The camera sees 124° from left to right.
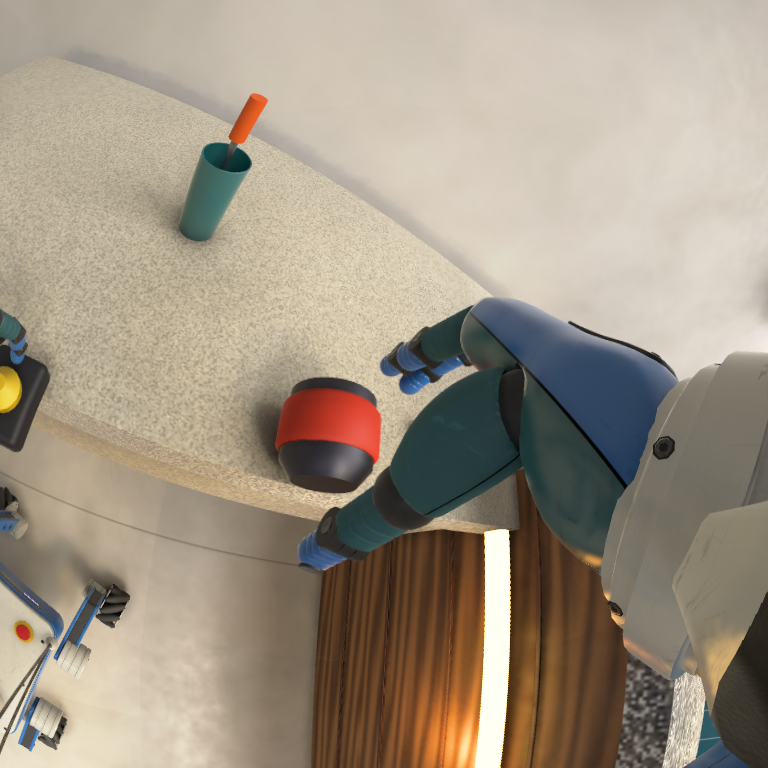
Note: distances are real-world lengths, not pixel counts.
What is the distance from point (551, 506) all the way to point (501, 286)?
1.056 m

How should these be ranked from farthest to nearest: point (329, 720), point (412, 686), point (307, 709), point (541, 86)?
point (307, 709) → point (329, 720) → point (412, 686) → point (541, 86)

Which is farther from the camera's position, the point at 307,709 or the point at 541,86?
the point at 307,709

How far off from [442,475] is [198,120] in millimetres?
796

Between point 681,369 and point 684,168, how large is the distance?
109.4cm

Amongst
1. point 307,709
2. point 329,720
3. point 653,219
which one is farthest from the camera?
point 307,709

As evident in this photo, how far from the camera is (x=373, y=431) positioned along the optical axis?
35.6 cm

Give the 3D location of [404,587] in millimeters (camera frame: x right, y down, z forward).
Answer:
(52, 520, 803)

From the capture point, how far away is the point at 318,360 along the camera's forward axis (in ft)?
1.587

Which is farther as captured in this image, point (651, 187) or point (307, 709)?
point (307, 709)

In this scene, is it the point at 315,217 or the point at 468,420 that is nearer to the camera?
the point at 468,420

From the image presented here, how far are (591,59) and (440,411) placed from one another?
33.47 inches

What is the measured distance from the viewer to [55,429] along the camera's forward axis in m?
0.426

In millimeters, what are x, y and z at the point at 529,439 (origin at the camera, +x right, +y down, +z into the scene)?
(31, 12, 72)

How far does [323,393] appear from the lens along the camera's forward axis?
1.129ft

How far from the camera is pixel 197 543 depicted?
90.1 centimetres

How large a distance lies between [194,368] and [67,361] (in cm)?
15.0

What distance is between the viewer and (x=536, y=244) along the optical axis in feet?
2.844

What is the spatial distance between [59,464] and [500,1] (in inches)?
60.45

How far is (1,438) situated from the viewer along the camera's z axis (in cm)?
16.8

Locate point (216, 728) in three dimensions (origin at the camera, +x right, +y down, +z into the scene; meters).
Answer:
(-0.514, 1.057, 0.628)

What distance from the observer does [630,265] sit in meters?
0.868

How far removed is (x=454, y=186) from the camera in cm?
74.8
